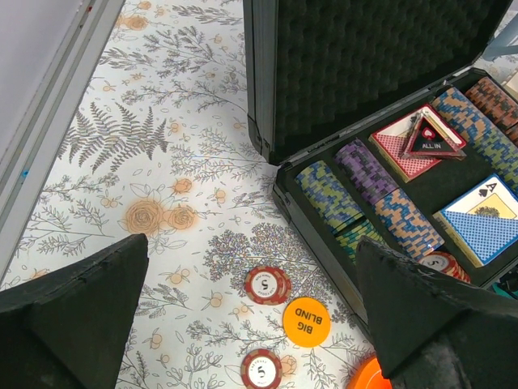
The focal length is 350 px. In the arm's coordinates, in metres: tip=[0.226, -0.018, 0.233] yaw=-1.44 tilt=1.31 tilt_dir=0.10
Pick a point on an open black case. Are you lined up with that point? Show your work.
Open black case: pixel (363, 65)
Going straight down, the gripper lands at: (231, 309)
Offset right in the picture ≈ 0.126 m
Offset up in the picture ≈ 0.229 m
Picture right, in the arm's axes = (cos(yaw), sin(yaw)) = (cos(-1.44), sin(-1.44)) = (0.130, -0.991)
Picture up, in the arm's axes = (-sin(yaw), cos(yaw)) = (0.991, 0.130)
Move = offset right × picture right + offset up × picture up = 0.126 × (0.130, -0.991) + 0.229 × (0.991, 0.130) = (0.243, -0.095) m
New position = tip + move = (0.226, -0.018) + (0.243, -0.095) = (0.469, -0.113) m
Length of the move = √(0.243² + (-0.095)²) = 0.261 m
Lined up (within 0.02 m)? 0.261 ≥ 0.02, so no
